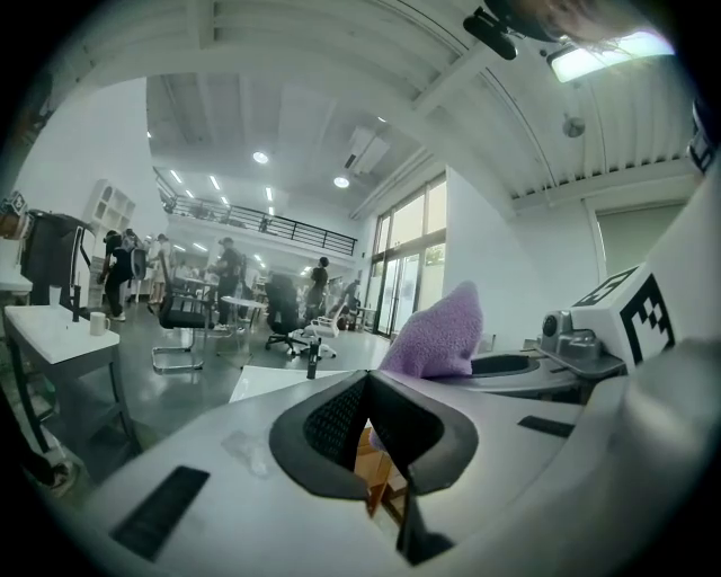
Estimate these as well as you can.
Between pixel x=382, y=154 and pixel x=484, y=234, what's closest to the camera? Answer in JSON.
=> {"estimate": "pixel x=484, y=234"}
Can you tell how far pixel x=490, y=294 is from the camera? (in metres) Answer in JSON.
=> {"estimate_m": 2.07}
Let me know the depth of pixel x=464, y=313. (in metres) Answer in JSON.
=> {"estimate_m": 0.10}
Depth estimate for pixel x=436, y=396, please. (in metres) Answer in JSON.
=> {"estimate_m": 0.07}
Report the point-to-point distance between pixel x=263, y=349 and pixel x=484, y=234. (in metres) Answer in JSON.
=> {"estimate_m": 3.69}
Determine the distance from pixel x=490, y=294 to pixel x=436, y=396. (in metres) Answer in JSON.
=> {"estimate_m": 2.65}
